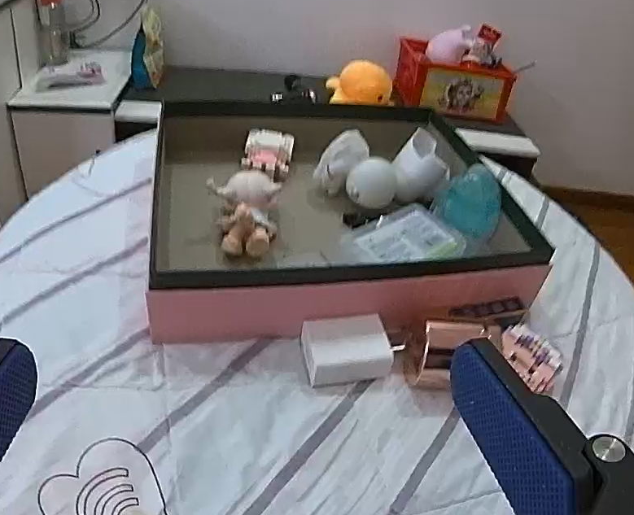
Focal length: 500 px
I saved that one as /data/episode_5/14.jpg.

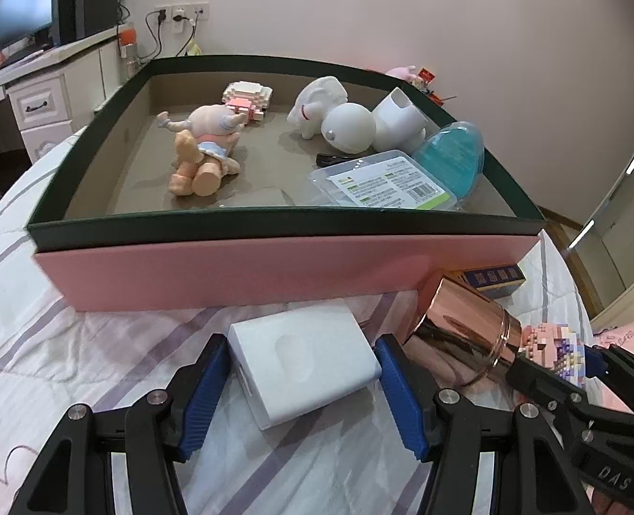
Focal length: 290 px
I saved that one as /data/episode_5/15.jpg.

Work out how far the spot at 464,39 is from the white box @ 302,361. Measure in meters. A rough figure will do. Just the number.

1.6

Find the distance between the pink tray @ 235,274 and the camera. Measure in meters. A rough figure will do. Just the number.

0.1

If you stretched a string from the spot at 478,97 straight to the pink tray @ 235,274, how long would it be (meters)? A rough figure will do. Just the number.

1.7

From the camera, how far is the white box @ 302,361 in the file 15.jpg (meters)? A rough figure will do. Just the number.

0.1

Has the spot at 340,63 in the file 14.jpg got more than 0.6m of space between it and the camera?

yes

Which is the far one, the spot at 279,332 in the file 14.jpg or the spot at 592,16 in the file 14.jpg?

spot at 592,16 in the file 14.jpg

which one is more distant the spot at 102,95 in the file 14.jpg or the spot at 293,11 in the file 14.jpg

spot at 293,11 in the file 14.jpg

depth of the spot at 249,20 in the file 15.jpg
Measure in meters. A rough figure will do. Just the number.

0.9

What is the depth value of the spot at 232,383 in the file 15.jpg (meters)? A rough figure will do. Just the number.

0.1

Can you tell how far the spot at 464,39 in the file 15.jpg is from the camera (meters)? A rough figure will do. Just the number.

1.0

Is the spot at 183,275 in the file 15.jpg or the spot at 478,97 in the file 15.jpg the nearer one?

spot at 183,275 in the file 15.jpg

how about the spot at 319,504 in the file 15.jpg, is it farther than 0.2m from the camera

no

